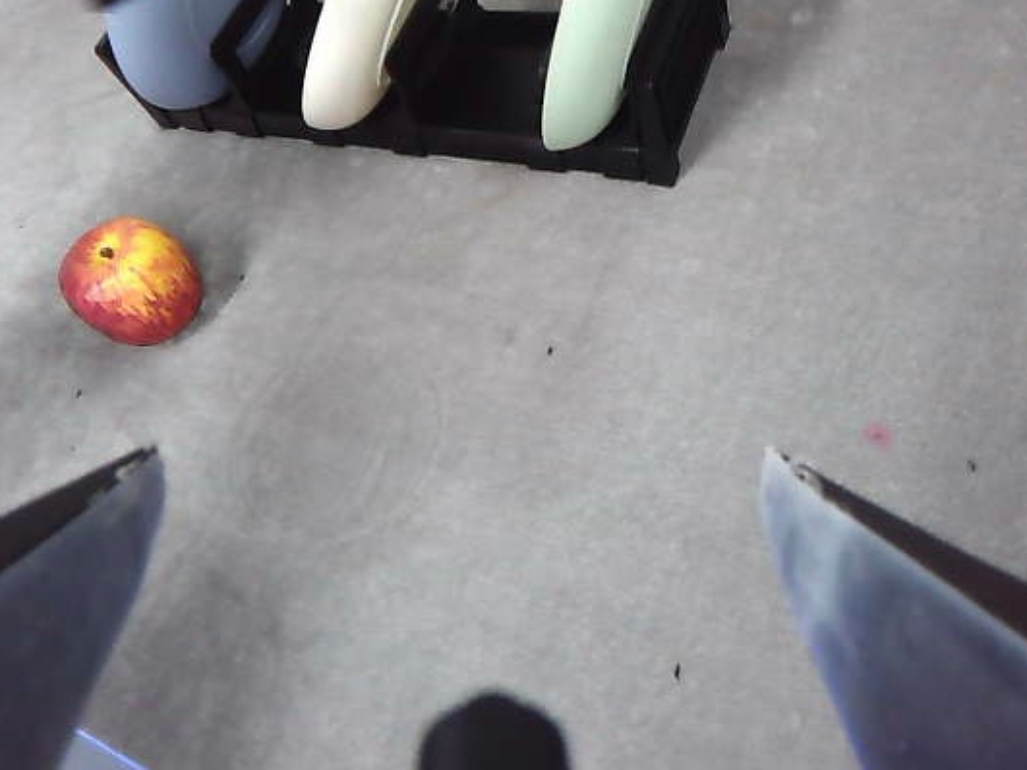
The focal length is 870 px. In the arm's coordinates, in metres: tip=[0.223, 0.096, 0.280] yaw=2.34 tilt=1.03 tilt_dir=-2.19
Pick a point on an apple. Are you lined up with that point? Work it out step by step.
Apple: pixel (130, 277)
Spot straight below the gripper: (674, 762)
Gap right in the image ~ -0.267 m
Gap up in the image ~ 0.245 m
Image right, in the arm's axes = (cos(yaw), sin(yaw)) = (cos(2.34), sin(2.34)) = (-0.696, 0.718)
Image up, in the arm's axes = (-sin(yaw), cos(yaw)) = (-0.718, -0.696)
Move = gap right * image right + gap up * image up = -0.267 * (-0.696, 0.718) + 0.245 * (-0.718, -0.696) = (0.010, -0.362) m
Target = tip + move = (0.223, 0.096) + (0.010, -0.362) = (0.233, -0.266) m
Distance to move = sqrt(0.010**2 + (-0.362)**2) = 0.362 m
Lined up (within 0.02 m)? 0.362 >= 0.02, so no
